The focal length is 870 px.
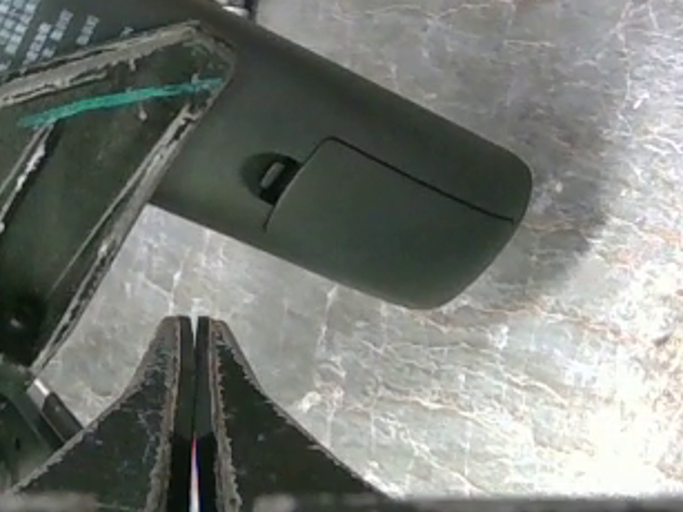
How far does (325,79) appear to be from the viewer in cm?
18.3

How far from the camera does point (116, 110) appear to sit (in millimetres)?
163

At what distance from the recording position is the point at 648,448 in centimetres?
21.8

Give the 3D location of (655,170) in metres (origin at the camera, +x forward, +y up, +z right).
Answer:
(0.217, 0.020, 0.073)

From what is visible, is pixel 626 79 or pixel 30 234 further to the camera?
pixel 626 79

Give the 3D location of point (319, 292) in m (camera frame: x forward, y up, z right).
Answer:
(0.283, -0.012, -0.008)

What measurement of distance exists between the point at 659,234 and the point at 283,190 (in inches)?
3.58

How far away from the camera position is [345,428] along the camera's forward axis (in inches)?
10.85

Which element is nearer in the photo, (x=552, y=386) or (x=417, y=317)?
(x=552, y=386)

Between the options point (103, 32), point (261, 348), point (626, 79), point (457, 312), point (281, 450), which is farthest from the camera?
point (261, 348)

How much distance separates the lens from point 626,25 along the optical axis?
0.726 feet

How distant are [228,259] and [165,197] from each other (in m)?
0.126

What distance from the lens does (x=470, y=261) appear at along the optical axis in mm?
210

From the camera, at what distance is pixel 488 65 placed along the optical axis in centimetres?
24.5

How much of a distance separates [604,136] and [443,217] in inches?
2.04

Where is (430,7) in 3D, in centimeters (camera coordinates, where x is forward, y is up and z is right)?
(25.7, 7.2, 2.5)

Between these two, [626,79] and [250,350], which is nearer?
[626,79]

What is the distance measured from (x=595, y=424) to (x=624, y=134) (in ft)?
0.233

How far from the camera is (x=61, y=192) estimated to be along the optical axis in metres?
0.169

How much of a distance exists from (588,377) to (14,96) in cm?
15.3

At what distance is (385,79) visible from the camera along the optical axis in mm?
267

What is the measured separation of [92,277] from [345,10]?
0.466 feet

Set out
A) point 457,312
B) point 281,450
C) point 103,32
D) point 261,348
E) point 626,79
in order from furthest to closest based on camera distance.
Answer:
point 261,348 → point 457,312 → point 626,79 → point 103,32 → point 281,450
